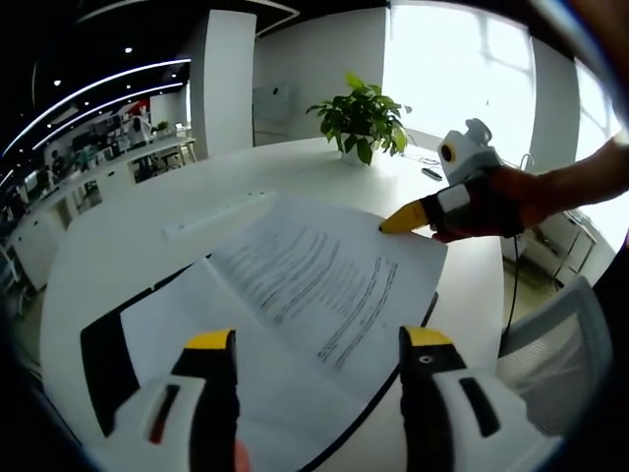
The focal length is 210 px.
Is it point (260, 94) or point (154, 289) that's farther from the camera?
It's point (260, 94).
Say which is more distant from the camera: point (369, 160) or point (229, 248).
Point (369, 160) is the more distant one.
Let me know the depth of point (209, 271). Round it.
27cm, roughly.
Hey, which is nearer the camera, point (143, 198) or point (482, 171)?
Looks like point (482, 171).
what's the real distance point (209, 271) to point (369, 160)
Round it.
It's about 64cm.
